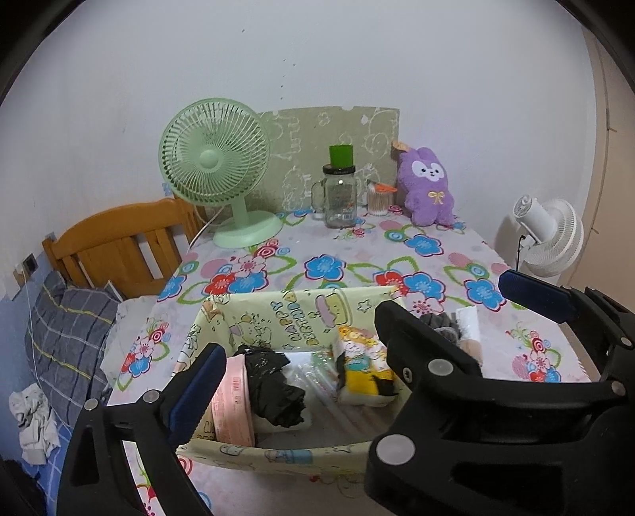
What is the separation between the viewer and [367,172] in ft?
2.00

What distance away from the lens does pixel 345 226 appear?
54.7 cm

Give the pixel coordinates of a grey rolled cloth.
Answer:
(441,326)

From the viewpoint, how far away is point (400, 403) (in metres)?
0.18

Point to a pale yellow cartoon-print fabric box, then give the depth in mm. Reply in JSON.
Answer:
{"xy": [262, 322], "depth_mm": 244}

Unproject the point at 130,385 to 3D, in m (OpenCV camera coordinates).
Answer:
(-0.263, 0.150, 0.238)

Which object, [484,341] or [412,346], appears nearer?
[412,346]

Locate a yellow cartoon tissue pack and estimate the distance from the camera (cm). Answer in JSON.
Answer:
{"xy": [363, 367], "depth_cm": 18.7}

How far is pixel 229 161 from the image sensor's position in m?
0.37

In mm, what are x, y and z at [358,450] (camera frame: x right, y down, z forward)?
(22, 99, 114)

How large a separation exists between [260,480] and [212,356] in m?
0.17

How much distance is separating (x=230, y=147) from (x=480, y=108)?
69.4 centimetres

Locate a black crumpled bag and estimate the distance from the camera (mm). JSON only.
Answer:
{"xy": [274, 387], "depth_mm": 187}

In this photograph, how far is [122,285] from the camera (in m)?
0.73

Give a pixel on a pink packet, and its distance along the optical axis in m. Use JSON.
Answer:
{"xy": [234, 401], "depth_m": 0.183}

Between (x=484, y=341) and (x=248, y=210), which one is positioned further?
(x=248, y=210)

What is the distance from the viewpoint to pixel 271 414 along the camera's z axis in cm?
17.0

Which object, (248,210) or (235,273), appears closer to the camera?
(235,273)

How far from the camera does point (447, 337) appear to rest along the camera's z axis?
0.24 m

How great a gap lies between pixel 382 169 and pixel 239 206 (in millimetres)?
389

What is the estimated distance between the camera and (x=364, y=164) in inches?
23.59

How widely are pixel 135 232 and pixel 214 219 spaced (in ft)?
0.96
